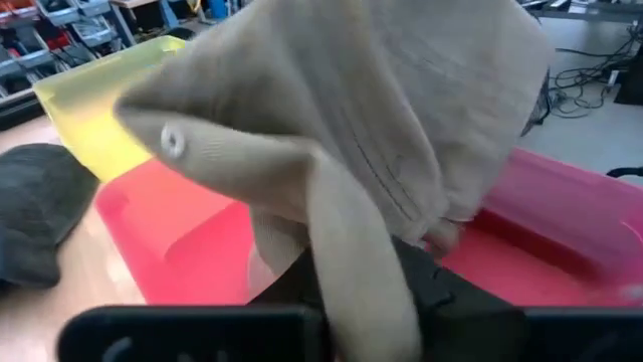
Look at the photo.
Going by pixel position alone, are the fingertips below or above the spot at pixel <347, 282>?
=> Above.
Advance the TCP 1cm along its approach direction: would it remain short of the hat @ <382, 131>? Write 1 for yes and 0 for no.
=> 1
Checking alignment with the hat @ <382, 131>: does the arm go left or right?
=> Right.
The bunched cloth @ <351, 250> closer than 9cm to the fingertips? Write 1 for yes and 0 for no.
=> 1
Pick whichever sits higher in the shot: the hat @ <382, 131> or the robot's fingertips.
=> The hat @ <382, 131>.
